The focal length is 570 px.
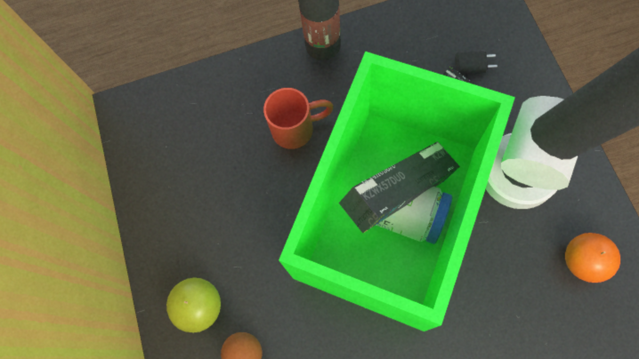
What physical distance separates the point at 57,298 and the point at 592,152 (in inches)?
30.15

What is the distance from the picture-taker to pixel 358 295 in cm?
70.1

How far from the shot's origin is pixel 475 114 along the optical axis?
777 mm

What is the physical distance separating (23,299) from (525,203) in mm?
651

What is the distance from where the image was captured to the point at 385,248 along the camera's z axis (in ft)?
2.774

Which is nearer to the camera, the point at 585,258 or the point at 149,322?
the point at 585,258

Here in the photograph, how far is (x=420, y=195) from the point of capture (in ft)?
2.575

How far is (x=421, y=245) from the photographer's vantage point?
84.4 cm

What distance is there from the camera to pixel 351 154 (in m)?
0.875

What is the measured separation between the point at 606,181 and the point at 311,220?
460 millimetres

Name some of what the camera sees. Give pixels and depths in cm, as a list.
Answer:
- bottle (319, 6): 80.7 cm
- mug (289, 114): 91.8 cm
- ball (241, 353): 76.2 cm
- box (397, 186): 73.5 cm

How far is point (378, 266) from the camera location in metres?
0.839

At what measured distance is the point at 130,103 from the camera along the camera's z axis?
0.946 m

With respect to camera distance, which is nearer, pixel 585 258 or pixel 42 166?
pixel 42 166

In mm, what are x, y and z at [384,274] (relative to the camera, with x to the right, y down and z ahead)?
(95, 138, 835)

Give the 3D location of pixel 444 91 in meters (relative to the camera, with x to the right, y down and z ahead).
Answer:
(0.164, -0.117, 0.749)

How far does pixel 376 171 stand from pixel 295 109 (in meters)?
0.166
